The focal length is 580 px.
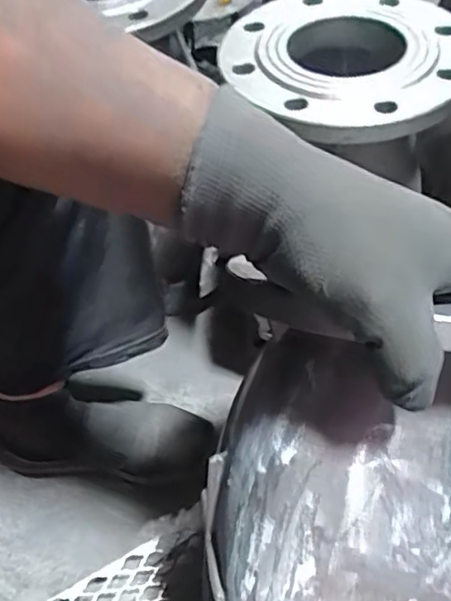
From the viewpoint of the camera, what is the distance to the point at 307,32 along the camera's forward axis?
0.60 m

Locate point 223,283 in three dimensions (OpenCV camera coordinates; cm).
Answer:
(-0.1, -1.4, 87.4)

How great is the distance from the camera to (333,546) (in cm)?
30.0

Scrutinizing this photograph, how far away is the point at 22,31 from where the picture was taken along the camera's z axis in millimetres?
263

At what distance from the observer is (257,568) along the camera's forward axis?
307mm

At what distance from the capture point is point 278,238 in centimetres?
26.6

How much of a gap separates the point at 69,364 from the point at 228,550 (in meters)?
0.31

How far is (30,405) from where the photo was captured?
0.63 meters

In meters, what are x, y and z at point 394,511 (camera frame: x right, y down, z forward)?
(0.097, 0.120, 0.306)

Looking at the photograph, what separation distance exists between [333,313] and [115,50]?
0.443 ft

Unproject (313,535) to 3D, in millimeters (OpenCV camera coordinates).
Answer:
(50, 133, 301)

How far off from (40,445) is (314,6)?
0.52 m

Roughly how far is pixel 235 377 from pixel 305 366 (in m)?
0.45

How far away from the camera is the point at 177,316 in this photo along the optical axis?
86.8 centimetres

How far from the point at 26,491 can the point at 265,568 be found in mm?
465

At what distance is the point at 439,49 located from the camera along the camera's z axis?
21.39 inches

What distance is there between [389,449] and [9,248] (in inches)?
11.30

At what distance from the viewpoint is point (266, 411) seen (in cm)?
33.6
